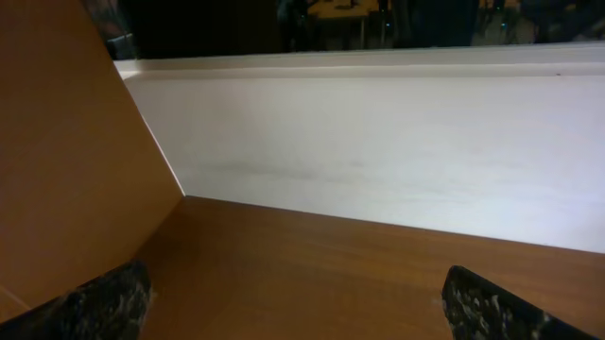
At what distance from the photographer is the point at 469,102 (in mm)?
499

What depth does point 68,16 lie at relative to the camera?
0.59 metres

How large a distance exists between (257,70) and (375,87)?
9.00 inches

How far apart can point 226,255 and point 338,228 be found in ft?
0.90

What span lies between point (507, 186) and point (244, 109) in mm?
539

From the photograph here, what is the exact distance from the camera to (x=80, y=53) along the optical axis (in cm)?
61.4

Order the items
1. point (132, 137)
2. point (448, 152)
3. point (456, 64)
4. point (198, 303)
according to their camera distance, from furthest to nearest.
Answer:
point (132, 137) > point (198, 303) > point (448, 152) > point (456, 64)

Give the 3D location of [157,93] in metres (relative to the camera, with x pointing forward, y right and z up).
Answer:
(0.700, -0.334, 0.179)

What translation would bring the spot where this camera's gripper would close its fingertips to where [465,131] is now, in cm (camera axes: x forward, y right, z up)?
(43.7, 28.4, 10.2)

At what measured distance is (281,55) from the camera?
608 mm

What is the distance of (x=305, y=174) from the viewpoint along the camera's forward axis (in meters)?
0.72

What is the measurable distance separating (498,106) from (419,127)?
0.410 feet

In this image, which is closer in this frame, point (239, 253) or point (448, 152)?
point (448, 152)

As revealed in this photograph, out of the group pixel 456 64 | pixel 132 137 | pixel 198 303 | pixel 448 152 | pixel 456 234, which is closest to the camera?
pixel 456 64

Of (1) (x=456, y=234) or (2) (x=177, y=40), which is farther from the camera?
(2) (x=177, y=40)

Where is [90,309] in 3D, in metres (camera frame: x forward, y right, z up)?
(0.067, -0.047, -0.031)

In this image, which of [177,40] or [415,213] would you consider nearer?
[415,213]

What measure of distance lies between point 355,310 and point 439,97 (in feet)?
1.35

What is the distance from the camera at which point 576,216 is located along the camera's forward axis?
0.57 m

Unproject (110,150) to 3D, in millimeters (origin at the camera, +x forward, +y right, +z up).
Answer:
(687, -435, 46)

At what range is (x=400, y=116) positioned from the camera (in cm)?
55.2

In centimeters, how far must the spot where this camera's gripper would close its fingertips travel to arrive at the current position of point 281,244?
65.0

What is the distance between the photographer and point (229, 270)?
2.252ft

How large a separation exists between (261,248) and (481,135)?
0.51 metres

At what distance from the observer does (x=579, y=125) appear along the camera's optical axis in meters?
0.47

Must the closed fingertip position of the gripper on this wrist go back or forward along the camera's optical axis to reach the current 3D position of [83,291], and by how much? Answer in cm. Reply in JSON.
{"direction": "back", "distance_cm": 2.6}

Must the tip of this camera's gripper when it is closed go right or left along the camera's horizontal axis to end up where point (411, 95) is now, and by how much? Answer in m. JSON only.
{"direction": "right", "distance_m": 0.186}
